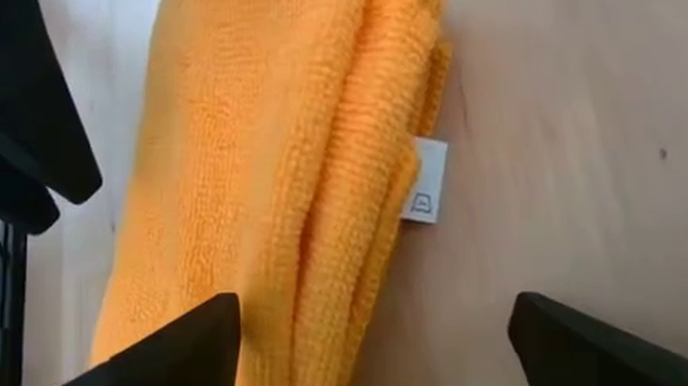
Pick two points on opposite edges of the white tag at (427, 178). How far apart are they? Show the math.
Real size ≈ 1.9 cm
Opposite edges: (419, 222), (435, 140)
Apparent size = √((435 − 419)² + (222 − 140)²) = 84 px
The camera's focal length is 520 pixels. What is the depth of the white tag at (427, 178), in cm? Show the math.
Distance from the camera = focal length × real size / apparent size = 520 × 1.9 / 84 = 11.8 cm
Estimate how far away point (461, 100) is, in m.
0.115
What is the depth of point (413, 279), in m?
0.117
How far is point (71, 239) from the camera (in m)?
0.229
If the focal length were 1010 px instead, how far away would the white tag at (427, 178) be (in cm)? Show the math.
Distance from the camera = focal length × real size / apparent size = 1010 × 1.9 / 84 = 22.8 cm
